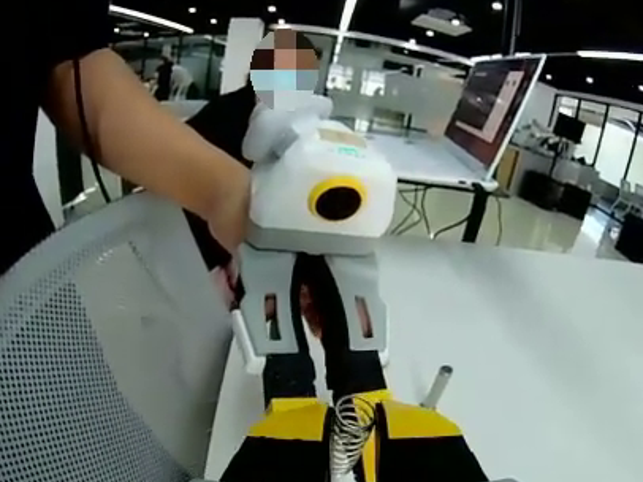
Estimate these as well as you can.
From the camera's point of view, is point [596, 324] or point [146, 203] farther away? -> point [596, 324]
What distance separates point [94, 466] from the camera? -> 13.7 centimetres
How much distance lies between point [146, 203] and point [517, 113], point to point? -> 52.4 centimetres
Please determine how far apart point [596, 324] and point [439, 183] are. -> 37.5 centimetres
Point [97, 260] vs point [410, 328]: is the first one farther from the camera? -> no
How far does point [517, 113] lie from the point of view of this shot? -> 44.3 centimetres
Is the gap between the camera and point [439, 183] smaller than 100 centimetres? -> yes
